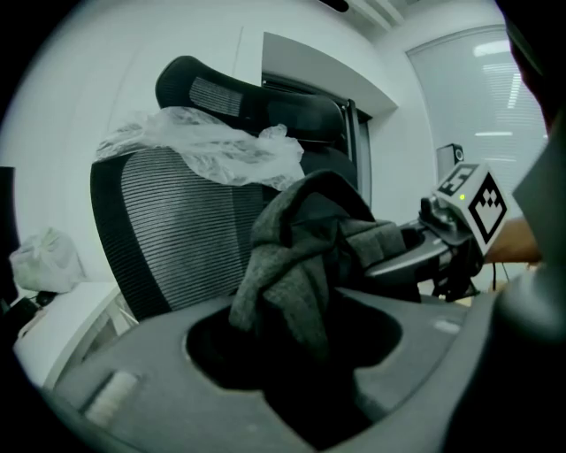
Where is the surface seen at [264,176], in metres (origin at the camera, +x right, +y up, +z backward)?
(-0.032, 0.069, -0.179)

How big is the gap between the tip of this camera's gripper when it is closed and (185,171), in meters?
0.180

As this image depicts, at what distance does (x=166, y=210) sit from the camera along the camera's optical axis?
126mm

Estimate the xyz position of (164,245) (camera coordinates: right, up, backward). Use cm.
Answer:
(-14.5, -2.3, -12.3)

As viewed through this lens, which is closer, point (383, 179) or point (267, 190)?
point (267, 190)

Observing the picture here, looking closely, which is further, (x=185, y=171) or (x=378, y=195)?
(x=378, y=195)

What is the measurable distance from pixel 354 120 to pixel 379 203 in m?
0.752

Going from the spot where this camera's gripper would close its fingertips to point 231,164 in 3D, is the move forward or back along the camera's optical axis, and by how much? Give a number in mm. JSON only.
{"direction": "forward", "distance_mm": 50}

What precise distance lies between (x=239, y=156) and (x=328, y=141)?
0.686 feet

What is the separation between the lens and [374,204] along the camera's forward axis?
115.4 cm

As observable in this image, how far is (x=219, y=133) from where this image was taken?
0.493ft

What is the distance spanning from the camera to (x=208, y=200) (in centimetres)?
15.2

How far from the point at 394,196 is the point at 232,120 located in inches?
50.04

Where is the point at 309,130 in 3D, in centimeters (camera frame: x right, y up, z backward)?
(4.3, 19.6, -24.0)

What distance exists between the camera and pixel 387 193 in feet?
3.310

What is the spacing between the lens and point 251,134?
192 mm

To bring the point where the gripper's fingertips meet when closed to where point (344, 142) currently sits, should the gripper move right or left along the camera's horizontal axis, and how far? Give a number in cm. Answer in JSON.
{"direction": "right", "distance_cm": 41.6}

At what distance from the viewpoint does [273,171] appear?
0.187 meters

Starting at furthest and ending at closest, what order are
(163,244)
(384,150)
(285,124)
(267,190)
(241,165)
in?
(384,150), (285,124), (267,190), (241,165), (163,244)

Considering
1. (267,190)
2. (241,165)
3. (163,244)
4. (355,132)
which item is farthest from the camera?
(355,132)

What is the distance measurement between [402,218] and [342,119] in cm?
107.4

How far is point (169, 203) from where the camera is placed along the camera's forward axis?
0.127 meters

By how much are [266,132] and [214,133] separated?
88 millimetres

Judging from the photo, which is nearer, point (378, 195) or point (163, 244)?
point (163, 244)

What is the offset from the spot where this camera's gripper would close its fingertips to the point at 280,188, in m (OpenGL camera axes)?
(-0.019, 0.110, -0.089)

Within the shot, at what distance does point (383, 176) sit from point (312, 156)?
1.153 meters

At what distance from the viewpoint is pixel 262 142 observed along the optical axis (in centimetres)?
19.3
